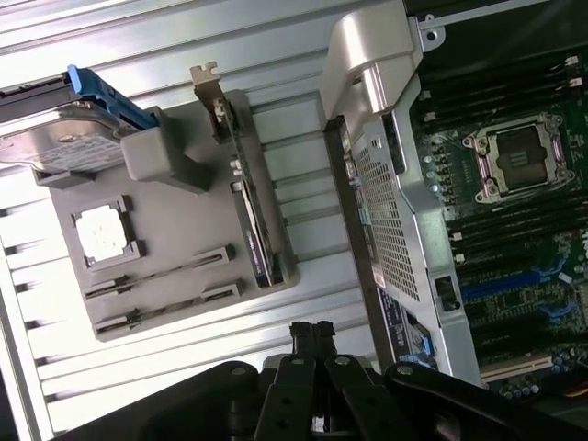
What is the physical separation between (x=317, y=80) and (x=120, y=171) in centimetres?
21.8

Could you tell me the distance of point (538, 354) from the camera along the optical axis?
1.157 ft

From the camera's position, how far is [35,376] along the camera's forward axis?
373 millimetres

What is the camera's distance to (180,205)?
0.360 metres

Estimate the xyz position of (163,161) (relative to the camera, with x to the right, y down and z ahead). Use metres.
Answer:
(-0.081, -0.040, 0.225)

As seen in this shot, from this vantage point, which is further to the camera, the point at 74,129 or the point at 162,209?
the point at 162,209

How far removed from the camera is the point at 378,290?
356mm

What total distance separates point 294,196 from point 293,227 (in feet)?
0.105

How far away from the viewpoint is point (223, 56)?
36.7 cm

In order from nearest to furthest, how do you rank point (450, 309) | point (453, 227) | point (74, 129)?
point (450, 309), point (74, 129), point (453, 227)

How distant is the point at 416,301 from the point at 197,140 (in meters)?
0.253

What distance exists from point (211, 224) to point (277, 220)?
6.5cm

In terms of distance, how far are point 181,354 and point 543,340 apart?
367 mm

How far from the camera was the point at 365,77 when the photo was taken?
21.1 centimetres

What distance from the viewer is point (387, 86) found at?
20.5cm

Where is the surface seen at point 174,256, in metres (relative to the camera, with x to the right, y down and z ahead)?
(-0.119, 0.032, 0.361)

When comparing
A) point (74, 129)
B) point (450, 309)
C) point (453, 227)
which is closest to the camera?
point (450, 309)

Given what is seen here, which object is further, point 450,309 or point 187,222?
point 187,222

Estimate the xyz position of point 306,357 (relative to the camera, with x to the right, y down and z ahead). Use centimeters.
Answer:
(0.4, 4.1, 11.1)

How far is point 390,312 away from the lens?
1.172ft

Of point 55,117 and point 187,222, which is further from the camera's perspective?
point 187,222

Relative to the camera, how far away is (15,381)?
14.62 inches

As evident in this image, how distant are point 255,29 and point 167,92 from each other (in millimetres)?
110
